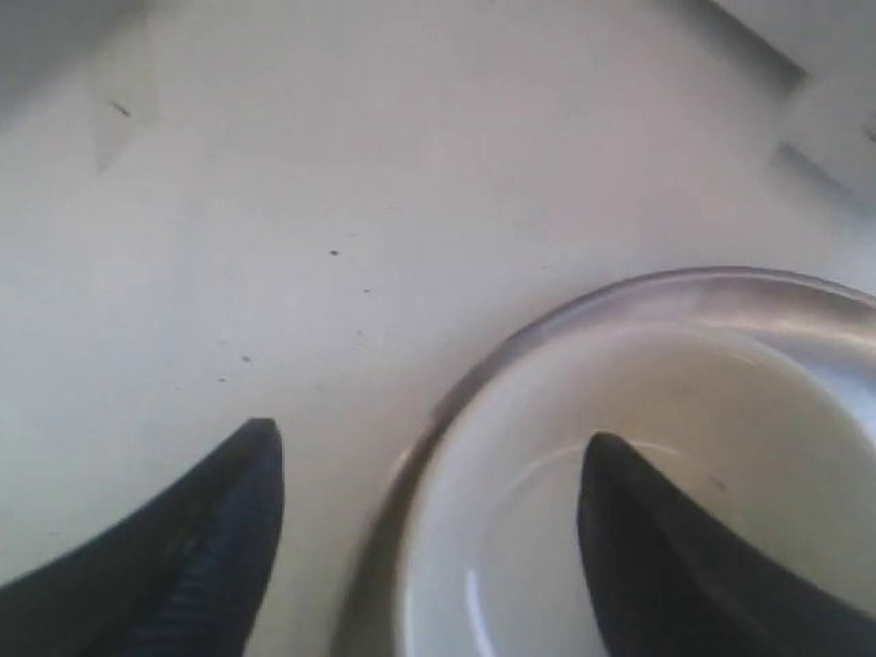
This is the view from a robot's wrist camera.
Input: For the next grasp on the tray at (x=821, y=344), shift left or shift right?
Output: right
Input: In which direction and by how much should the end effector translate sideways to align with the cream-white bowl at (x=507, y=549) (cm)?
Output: 2.0 to the right
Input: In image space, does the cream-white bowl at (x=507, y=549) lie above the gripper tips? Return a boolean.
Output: False
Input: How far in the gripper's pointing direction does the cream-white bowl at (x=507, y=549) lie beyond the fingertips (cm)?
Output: 4.8
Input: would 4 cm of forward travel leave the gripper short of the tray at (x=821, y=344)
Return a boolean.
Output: True
